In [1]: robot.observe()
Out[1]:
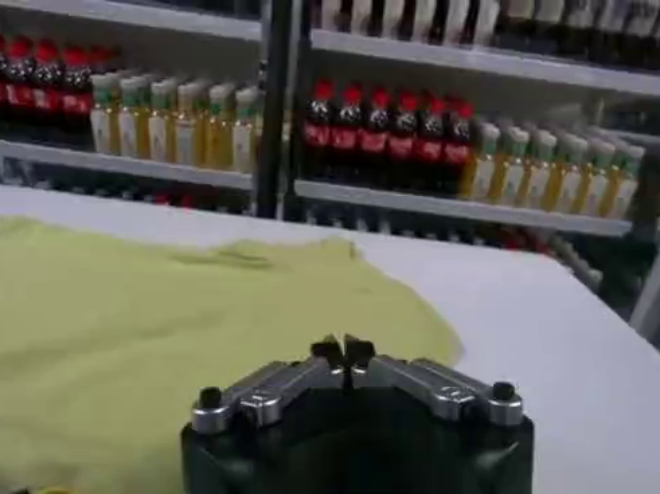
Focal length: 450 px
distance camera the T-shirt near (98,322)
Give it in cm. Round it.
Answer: Roughly 37 cm from the viewpoint.
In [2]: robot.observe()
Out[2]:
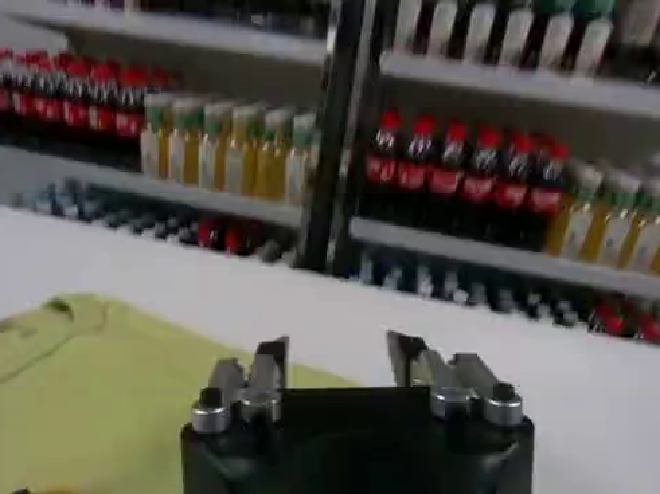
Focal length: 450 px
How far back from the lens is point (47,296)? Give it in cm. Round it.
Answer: Point (47,296) sits about 35 cm away.
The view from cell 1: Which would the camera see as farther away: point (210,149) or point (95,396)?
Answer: Point (210,149) is further away.
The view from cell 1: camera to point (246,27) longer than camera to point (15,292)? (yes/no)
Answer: yes
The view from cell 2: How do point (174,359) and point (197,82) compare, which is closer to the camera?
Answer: It looks like point (174,359) is nearer.
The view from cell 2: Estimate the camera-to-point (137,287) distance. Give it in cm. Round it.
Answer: Roughly 39 cm.
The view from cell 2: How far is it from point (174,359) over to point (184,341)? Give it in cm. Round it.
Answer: 2 cm or so.
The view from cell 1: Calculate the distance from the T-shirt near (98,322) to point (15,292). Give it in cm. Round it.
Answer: I get 10 cm.
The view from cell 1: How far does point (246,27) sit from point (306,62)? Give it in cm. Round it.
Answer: They're about 17 cm apart.
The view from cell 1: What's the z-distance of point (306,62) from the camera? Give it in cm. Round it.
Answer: Looks like 103 cm.
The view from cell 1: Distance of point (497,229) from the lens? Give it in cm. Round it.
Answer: It's about 133 cm away.
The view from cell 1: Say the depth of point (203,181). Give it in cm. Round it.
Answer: About 115 cm from the camera.
